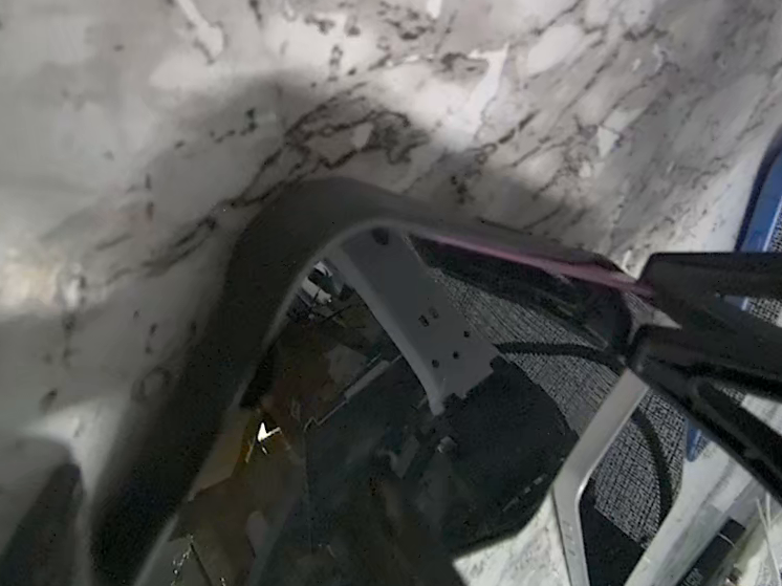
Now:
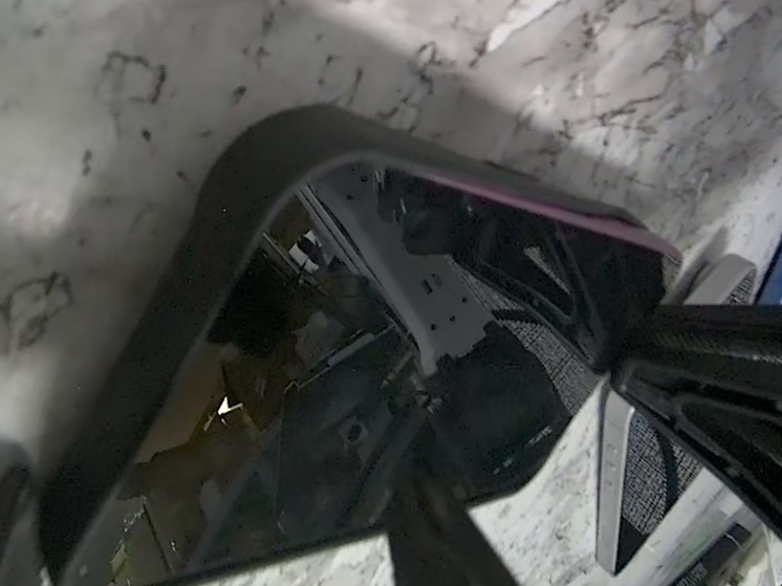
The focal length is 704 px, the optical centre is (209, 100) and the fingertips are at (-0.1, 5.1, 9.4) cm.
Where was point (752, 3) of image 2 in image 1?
[646, 95]
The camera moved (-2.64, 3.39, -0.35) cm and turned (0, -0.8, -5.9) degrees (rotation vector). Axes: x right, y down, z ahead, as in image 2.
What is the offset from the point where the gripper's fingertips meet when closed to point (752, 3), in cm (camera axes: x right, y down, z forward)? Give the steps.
Same point in image 1: (646, 95)
Lens distortion: small
Corrected for the turn = (646, 95) rotated by (0, 0.8, 5.9) degrees = (658, 141)
Shift in y = 141 - 3 = 138 px
Pixels from centre = 141 - 100 = 41 px
Depth = (focal length × move down - pixels from centre × move ahead) / shift = (704 × 3.39 - 41 × (-0.35)) / 138 = (2386.56 - (-14.35)) / 138 = 2400.91 / 138 = 17.4 cm
Right of the camera = (x - centre x) × depth / focal length = (752 - 209) × 17.4 / 704 = 13.4 cm
Down from the camera = (y - centre y) × depth / focal length = (3 - 100) × 17.4 / 704 = -2.4 cm
Offset = (right, down, depth) - fingertips = (13.4, -2.4, 17.4) - (-0.1, 5.1, 9.4) = (13.5, -7.5, 8.0) cm
If I closed now, would that point be between the fingertips? no
